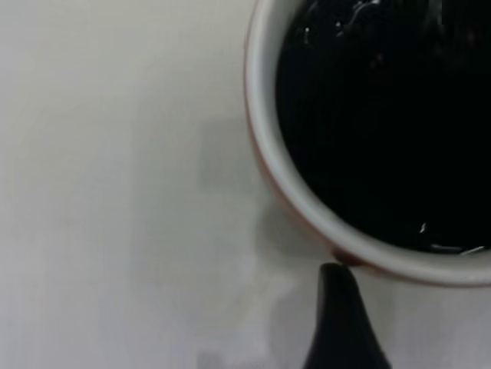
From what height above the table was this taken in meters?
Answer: 0.20 metres
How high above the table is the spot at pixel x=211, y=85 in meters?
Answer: 0.00 metres
